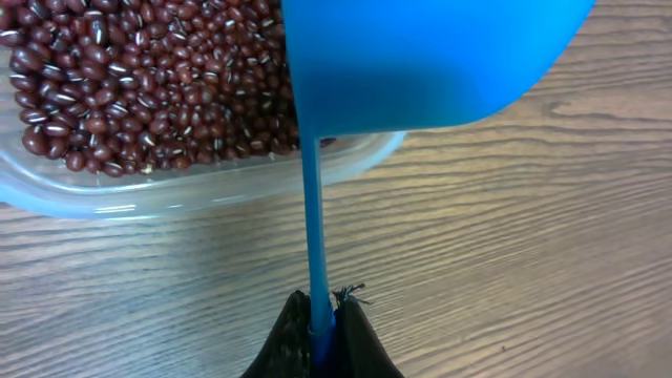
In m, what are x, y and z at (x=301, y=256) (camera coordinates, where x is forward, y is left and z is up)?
(0.208, 0.019, -0.042)

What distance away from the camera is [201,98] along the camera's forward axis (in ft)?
0.497

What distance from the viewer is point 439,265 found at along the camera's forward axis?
24.3cm

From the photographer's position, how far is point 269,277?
0.202 m

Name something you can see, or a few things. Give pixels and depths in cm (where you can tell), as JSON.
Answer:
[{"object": "blue scoop", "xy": [421, 63]}, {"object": "clear tub", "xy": [158, 194]}, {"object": "beans", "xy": [138, 85], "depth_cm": 14.1}]

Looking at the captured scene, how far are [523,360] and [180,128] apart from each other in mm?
313

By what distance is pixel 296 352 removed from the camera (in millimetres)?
66

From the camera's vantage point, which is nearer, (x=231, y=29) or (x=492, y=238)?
(x=231, y=29)

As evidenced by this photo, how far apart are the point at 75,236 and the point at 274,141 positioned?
0.111 m

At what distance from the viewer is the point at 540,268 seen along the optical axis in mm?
277

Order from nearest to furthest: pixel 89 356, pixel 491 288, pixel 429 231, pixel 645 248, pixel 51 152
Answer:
pixel 51 152
pixel 89 356
pixel 429 231
pixel 491 288
pixel 645 248

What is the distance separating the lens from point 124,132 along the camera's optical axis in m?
0.138

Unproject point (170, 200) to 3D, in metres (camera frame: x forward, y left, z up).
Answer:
(0.180, 0.086, -0.007)

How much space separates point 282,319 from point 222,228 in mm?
124

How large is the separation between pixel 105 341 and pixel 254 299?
0.078 m

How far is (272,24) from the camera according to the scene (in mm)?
157

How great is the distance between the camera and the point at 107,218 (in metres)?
0.171

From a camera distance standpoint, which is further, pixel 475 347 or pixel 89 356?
pixel 475 347
